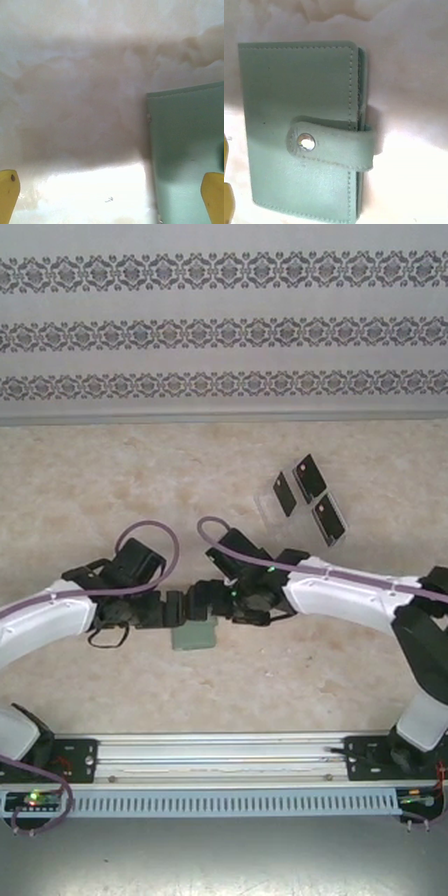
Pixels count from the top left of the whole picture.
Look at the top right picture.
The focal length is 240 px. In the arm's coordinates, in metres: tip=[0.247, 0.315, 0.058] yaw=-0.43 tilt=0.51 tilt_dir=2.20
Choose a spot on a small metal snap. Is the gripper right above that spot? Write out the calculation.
Small metal snap: at (306, 142)
Spot straight below the gripper: (367, 162)
Offset right in the image ≈ -0.031 m
Offset up in the image ≈ 0.009 m
Image right, in the arm's axes = (cos(yaw), sin(yaw)) = (cos(-0.43), sin(-0.43)) = (0.909, -0.417)
Image up, in the arm's axes = (-sin(yaw), cos(yaw)) = (0.417, 0.909)
Move = offset right * image right + offset up * image up = -0.031 * (0.909, -0.417) + 0.009 * (0.417, 0.909) = (-0.024, 0.021) m
Goal = tip + move = (0.247, 0.315) + (-0.024, 0.021) = (0.223, 0.336) m
Distance to move = sqrt((-0.024)^2 + 0.021^2) = 0.032 m
Lined up (within 0.02 m)? 0.032 >= 0.02, so no
